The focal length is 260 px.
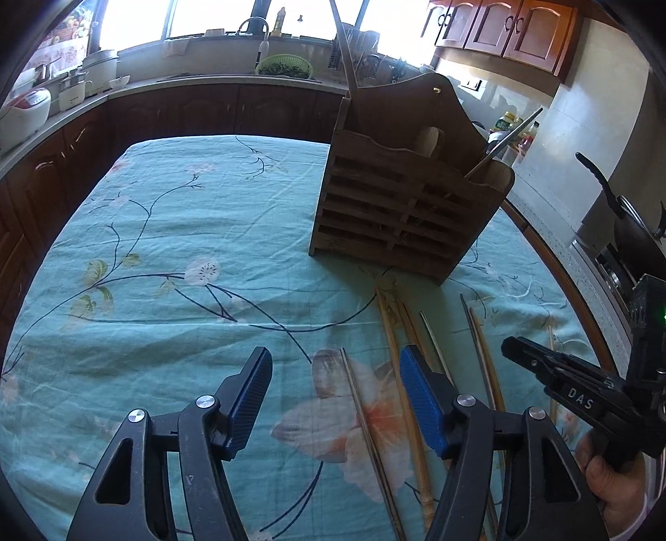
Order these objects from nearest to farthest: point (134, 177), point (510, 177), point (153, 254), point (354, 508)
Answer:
point (354, 508)
point (510, 177)
point (153, 254)
point (134, 177)

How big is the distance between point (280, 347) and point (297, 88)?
117.6 cm

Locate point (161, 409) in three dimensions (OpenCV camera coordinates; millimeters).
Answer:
(-115, 83, 134)

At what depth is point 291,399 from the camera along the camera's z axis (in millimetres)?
167

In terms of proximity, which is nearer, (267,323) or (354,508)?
(354,508)

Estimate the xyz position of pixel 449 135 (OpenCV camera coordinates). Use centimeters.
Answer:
(11.1, -14.2, 20.5)

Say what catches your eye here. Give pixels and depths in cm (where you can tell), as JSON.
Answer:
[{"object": "thin chopstick", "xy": [360, 413], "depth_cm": 17.0}, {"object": "teal floral tablecloth", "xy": [187, 233], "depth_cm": 25.3}, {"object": "counter", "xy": [167, 83]}, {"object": "wok", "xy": [633, 233]}, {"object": "wooden utensil holder", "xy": [410, 212], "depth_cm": 22.3}]

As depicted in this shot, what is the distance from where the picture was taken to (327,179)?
21.1 centimetres

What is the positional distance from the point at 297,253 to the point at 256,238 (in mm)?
48

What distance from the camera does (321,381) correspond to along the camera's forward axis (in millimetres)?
181

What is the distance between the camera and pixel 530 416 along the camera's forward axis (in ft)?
0.199

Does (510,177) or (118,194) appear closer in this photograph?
(510,177)

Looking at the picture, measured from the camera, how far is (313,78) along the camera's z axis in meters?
1.128

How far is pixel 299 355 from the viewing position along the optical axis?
7.56 inches

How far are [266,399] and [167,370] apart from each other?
76 mm

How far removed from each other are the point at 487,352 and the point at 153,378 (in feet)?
0.976

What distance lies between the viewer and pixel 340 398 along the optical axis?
0.573 feet

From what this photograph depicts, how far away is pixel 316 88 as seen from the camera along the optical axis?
0.938 metres
